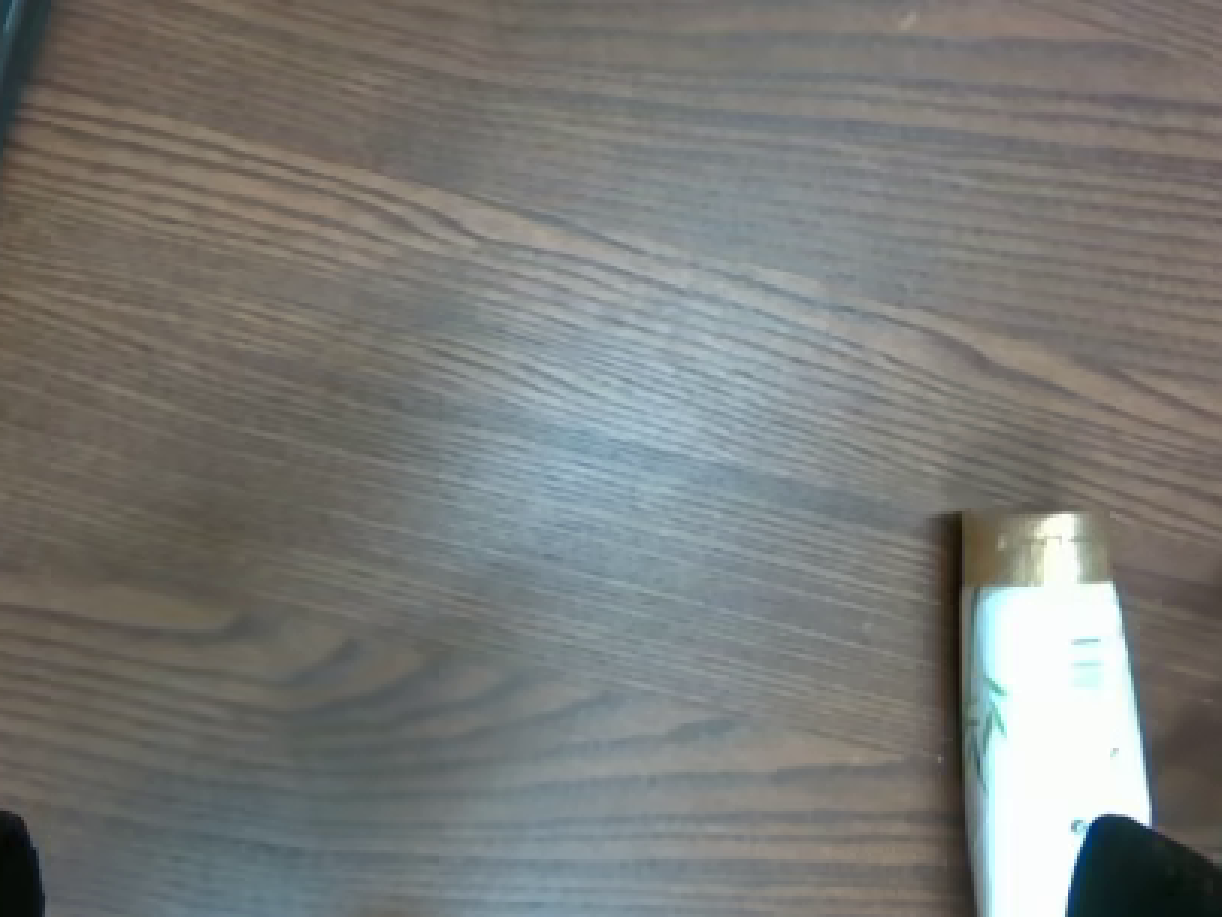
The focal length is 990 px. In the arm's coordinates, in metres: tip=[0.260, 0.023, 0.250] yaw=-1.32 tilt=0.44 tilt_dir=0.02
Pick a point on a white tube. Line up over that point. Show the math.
White tube: pixel (1057, 761)
Where the gripper would land: (458, 599)
Error right in the image ≈ 0.200 m
Error up in the image ≈ -0.052 m
Image right, in the arm's axes = (cos(yaw), sin(yaw)) = (cos(-1.32), sin(-1.32)) = (0.248, -0.969)
Image up, in the arm's axes = (-sin(yaw), cos(yaw)) = (0.969, 0.248)
Move = error right × image right + error up × image up = 0.200 × (0.248, -0.969) + (-0.052) × (0.969, 0.248) = (-0.001, -0.207) m
New position = tip + move = (0.260, 0.023) + (-0.001, -0.207) = (0.259, -0.184) m
Distance to move = √((-0.001)² + (-0.207)²) = 0.207 m
Lined up to begin with (within 0.02 m)? 0.207 ≥ 0.02, so no
